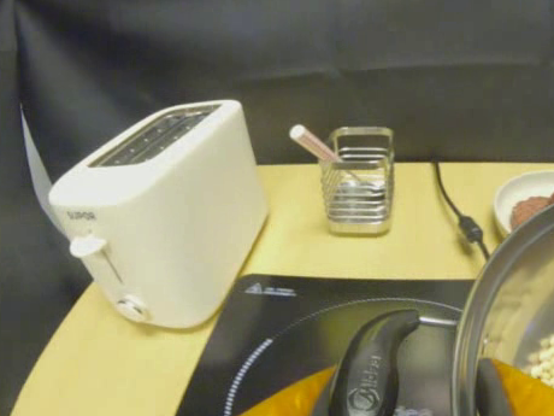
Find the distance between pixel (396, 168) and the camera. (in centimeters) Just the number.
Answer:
54.9
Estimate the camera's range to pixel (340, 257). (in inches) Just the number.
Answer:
16.1
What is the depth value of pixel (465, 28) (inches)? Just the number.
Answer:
16.5
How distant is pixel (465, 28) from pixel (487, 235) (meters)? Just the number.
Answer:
0.319
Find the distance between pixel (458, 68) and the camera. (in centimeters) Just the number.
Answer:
45.4
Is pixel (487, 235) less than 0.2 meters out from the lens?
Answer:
No
